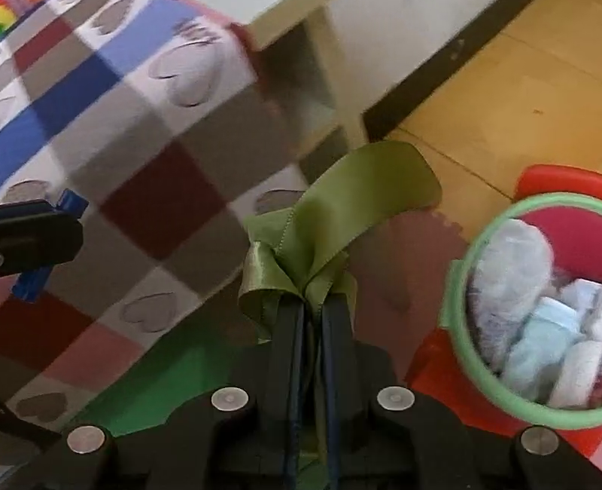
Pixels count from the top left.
(1) what depth is point (33, 75) at
(in centimetres) A rough figure will do. Just the number.
Solution: 36
(2) Distance, point (513, 365) to point (33, 75)? (in centimetres) A rough figure will do. Just the number.
Solution: 55
(3) Say whether point (513, 365) is located less than 20 cm from the camera that shot this. Write 1 for yes and 0 for no.
Solution: 0
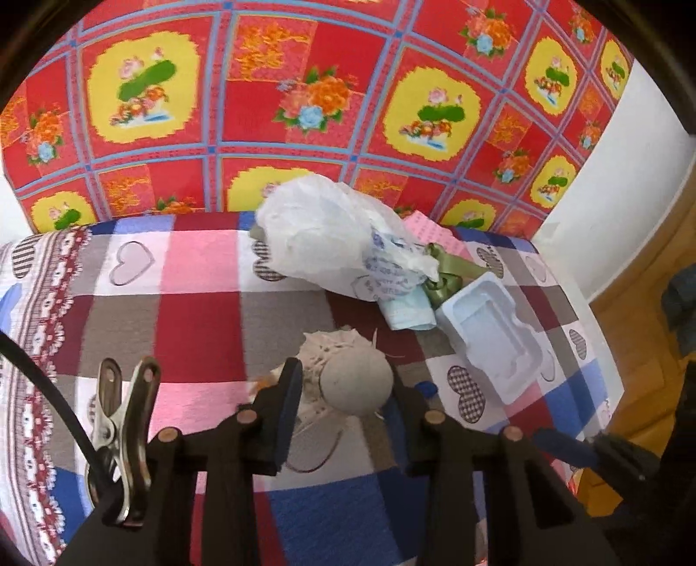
(4) what depth is point (476, 379) at
(in centimetres) A rough figure will do. Just the number.
Solution: 22
(5) Distance, point (176, 125) to point (528, 403)? (in centimetres) A rough figure will do. Just the number.
Solution: 45
(6) Say whether point (286, 354) is located less than 30 cm from the camera that shot this. Write 1 for yes and 0 for no.
Solution: 1
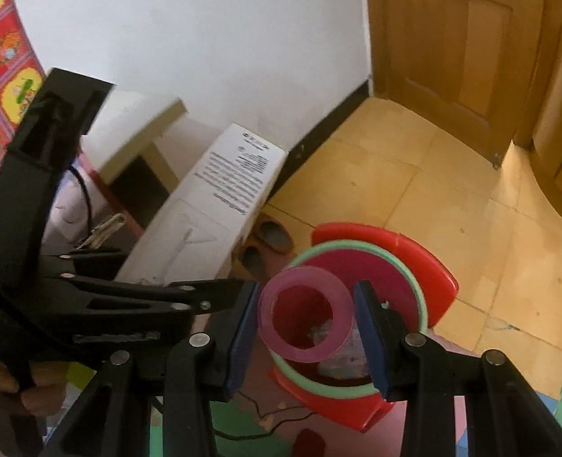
(7) what depth is point (393, 54) at
(in centimetres) A rough figure will do. Just the number.
Solution: 116
(8) Distance, point (508, 84) to point (393, 54)? (in centimetres) A rough figure will do. Just the number.
Solution: 65
(9) Say whether point (262, 118) is located less than 60 cm from the camera that shot this. Write 1 for yes and 0 for no.
Solution: 0
